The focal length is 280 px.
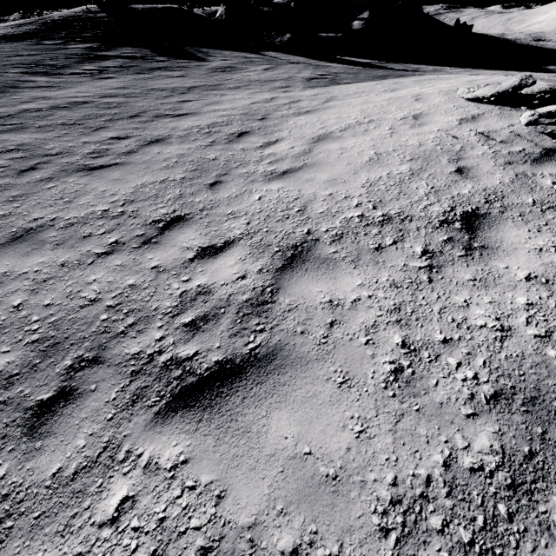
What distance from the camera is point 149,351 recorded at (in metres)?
2.73

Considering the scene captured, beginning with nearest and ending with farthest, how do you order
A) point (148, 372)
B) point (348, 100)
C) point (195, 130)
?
1. point (148, 372)
2. point (195, 130)
3. point (348, 100)

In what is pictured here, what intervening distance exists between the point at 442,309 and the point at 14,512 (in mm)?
3629

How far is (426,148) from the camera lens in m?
5.06

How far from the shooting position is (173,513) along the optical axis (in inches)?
69.9

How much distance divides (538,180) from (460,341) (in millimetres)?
3215

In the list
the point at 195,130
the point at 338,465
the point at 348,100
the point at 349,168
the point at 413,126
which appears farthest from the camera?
the point at 348,100

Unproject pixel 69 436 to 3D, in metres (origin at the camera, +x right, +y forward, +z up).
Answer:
(-1.65, 2.20, -1.25)

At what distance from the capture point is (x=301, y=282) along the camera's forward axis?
123 inches

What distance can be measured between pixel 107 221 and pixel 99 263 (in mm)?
1097

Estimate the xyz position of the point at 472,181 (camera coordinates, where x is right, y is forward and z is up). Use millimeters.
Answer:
(2862, 4098, 1428)

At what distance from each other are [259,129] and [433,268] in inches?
246

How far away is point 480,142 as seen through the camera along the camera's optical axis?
16.1ft

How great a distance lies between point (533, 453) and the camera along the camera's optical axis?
178cm

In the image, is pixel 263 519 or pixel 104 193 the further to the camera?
pixel 104 193

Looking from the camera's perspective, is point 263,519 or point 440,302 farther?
point 440,302

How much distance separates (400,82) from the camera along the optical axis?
1018cm

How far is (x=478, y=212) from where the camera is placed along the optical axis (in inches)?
141

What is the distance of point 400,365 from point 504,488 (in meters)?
0.89

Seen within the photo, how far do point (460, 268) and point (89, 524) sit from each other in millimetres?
3764

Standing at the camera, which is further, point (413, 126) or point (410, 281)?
point (413, 126)

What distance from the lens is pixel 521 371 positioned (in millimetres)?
2111

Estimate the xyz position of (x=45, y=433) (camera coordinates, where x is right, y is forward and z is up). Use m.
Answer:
(-1.85, 2.22, -1.24)
